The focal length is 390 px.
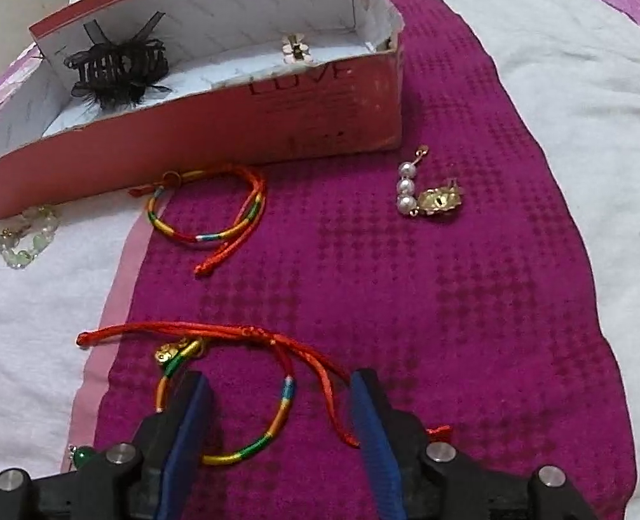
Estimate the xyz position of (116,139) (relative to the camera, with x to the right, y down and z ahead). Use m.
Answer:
(-0.092, -0.057, 0.156)

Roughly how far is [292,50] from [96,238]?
0.569 feet

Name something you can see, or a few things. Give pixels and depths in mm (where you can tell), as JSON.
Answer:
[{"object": "green bead bracelet", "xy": [25, 234]}, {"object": "red box", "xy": [225, 152], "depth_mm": 170}, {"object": "black feathered hair clip", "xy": [117, 69], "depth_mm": 230}, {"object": "red string bracelet", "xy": [251, 387]}, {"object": "pink clip", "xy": [297, 48], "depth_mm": 238}]

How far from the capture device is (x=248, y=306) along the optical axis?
0.424ft

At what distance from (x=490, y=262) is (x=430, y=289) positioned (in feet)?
0.085

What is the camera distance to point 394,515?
0.064 metres

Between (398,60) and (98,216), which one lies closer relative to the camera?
(398,60)

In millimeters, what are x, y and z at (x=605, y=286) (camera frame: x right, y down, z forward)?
(104, 8, 113)

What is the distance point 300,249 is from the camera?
0.142 meters

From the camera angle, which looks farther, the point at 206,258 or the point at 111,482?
the point at 206,258

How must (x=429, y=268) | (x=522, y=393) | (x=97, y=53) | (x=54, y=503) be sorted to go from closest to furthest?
1. (x=54, y=503)
2. (x=522, y=393)
3. (x=429, y=268)
4. (x=97, y=53)

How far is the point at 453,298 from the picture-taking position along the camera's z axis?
0.122 m

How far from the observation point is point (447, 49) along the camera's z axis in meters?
0.228

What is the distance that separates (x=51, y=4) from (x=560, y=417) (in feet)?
8.812

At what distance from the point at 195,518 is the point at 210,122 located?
14.9 cm

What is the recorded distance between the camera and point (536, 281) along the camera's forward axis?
120 millimetres

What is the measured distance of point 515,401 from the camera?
0.321 feet

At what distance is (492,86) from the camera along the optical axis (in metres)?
0.196
